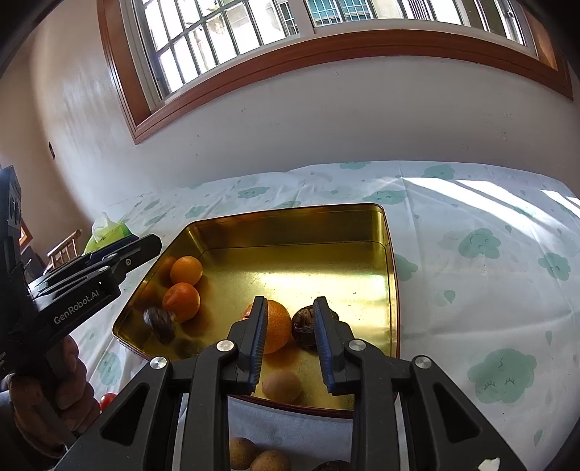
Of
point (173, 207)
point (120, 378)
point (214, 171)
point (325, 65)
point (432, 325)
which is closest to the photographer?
point (432, 325)

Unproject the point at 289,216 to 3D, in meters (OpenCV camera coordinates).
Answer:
(0.001, -0.032, 0.232)

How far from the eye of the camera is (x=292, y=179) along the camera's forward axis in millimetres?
406

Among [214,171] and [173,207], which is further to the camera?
[214,171]

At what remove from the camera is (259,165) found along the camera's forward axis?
615mm

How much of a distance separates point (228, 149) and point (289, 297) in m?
0.566

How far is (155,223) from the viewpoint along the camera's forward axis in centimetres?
45.9

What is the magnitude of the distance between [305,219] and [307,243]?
3.1 cm

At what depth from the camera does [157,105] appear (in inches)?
27.30

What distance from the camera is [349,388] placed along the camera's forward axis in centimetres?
6.3

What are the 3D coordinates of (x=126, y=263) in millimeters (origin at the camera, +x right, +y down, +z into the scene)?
(-113, 11, 125)

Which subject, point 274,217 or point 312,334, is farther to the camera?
point 274,217

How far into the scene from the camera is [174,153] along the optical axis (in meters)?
0.694

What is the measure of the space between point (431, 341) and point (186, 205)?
1.685 feet

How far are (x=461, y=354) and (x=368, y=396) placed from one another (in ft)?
0.405

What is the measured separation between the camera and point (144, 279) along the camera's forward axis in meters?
0.202

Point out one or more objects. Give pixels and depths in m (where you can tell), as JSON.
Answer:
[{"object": "small tan fruit", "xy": [282, 386], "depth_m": 0.138}, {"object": "gold tray", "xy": [388, 261]}, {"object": "dark wrinkled fruit", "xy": [303, 322], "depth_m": 0.153}]

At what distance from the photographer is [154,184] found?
33.34 inches
